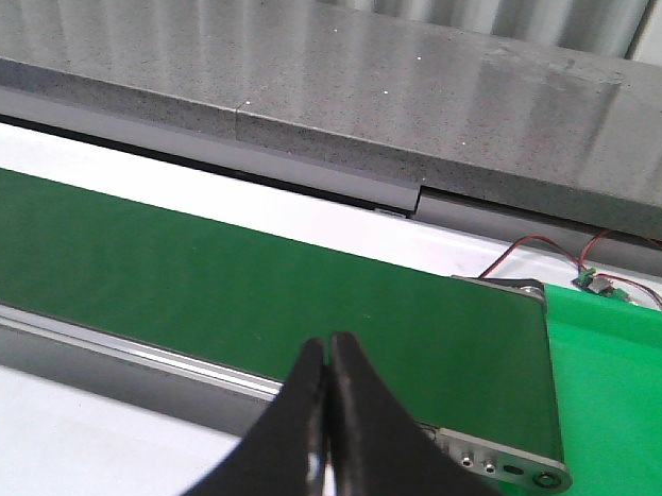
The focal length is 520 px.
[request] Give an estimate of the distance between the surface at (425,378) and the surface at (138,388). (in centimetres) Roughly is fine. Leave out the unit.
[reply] 20
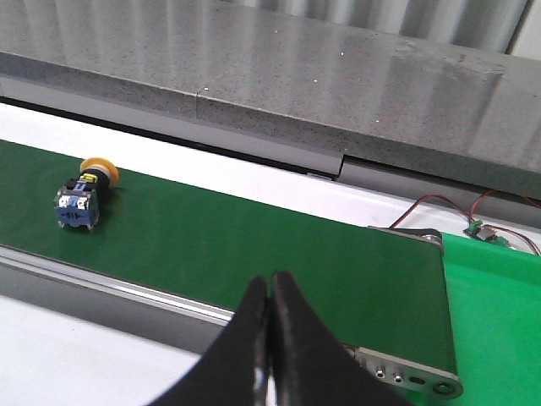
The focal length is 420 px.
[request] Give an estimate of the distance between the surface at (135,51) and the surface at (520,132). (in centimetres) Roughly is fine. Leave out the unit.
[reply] 63
